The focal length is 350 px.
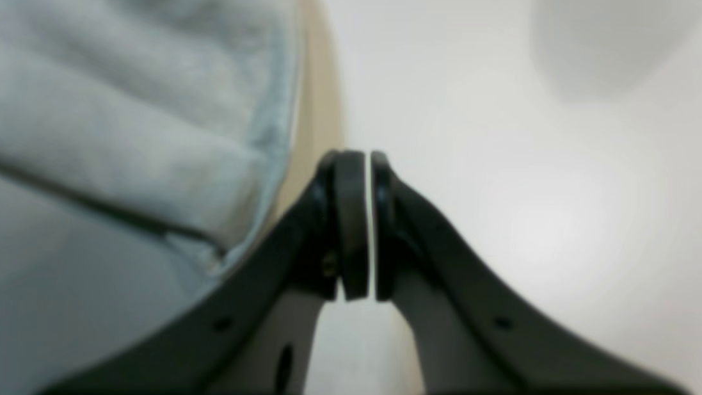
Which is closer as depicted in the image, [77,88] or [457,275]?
[457,275]

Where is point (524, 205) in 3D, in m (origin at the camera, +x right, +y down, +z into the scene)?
(0.088, 0.004, 0.175)

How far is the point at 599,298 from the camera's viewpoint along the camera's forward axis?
0.18m

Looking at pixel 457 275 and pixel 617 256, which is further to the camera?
pixel 617 256

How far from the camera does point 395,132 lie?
17.1 centimetres

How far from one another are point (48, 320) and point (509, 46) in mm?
249

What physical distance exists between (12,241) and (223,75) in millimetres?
114

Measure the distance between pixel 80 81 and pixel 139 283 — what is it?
0.303 feet

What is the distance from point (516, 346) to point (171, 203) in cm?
14.9

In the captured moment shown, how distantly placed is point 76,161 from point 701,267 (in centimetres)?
31.7

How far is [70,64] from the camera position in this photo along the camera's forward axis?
0.520 feet

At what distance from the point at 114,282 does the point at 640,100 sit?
0.28 metres

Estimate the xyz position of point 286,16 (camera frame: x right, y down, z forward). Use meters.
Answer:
(-0.030, -0.083, 0.164)

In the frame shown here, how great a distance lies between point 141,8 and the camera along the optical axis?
0.16 m

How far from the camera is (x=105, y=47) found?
0.523ft

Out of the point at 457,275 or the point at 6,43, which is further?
the point at 6,43

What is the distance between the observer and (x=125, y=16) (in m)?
0.16

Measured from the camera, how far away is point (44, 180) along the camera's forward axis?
155 mm

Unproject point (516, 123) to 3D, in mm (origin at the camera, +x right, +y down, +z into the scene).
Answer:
(85, -38, 176)

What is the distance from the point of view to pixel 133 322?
155 millimetres

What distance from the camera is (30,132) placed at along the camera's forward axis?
0.15 metres
